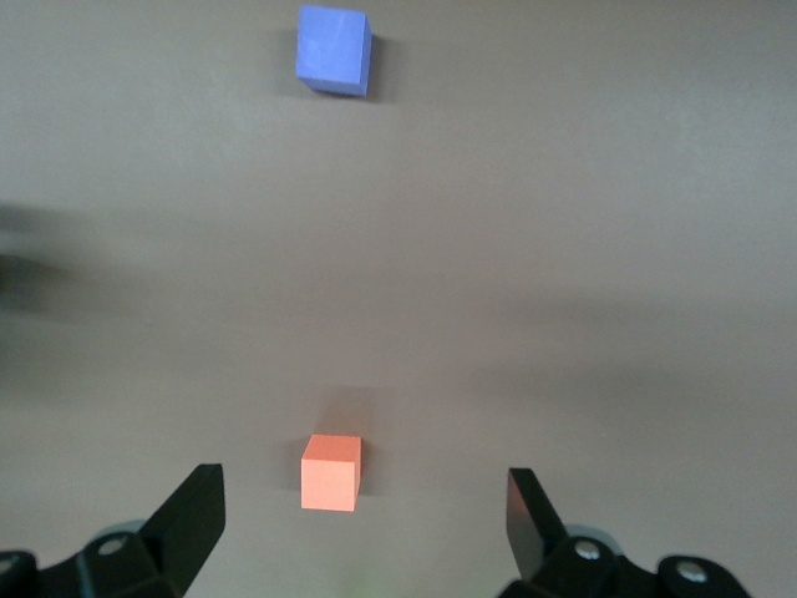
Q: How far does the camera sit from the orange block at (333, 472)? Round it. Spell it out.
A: fifty-three centimetres
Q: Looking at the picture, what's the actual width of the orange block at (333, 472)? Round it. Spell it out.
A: seven centimetres
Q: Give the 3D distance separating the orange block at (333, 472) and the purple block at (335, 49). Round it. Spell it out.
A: forty-three centimetres
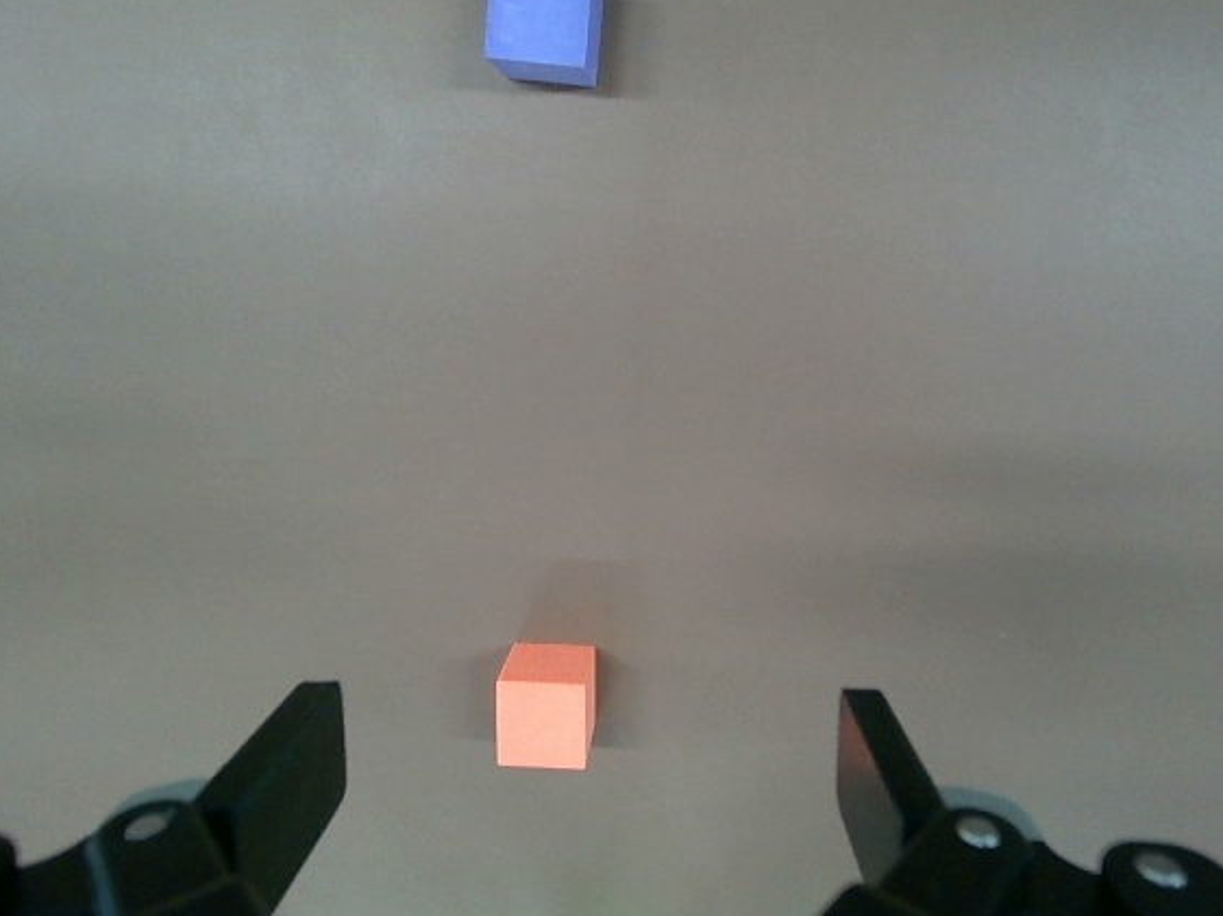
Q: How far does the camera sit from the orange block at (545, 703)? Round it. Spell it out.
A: fifty-six centimetres
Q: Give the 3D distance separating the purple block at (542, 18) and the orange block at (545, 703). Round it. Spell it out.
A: forty-three centimetres
